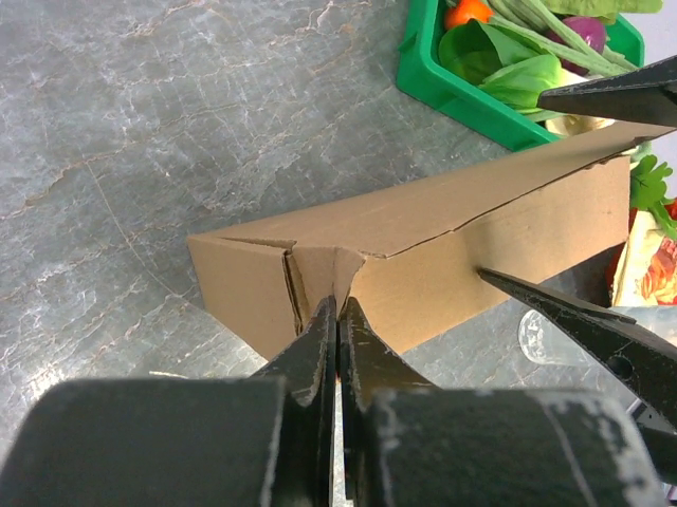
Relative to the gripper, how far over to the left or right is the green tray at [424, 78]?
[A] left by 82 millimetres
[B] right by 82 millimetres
B
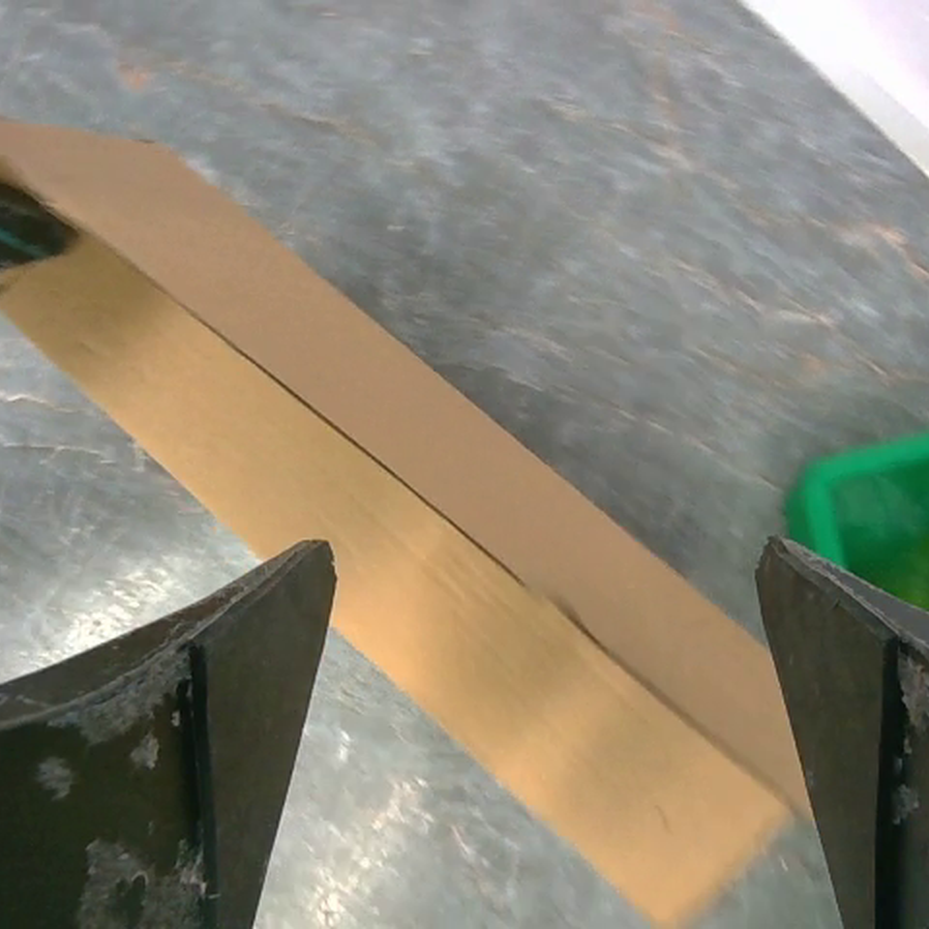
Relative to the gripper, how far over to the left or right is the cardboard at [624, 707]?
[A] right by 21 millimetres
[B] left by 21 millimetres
A
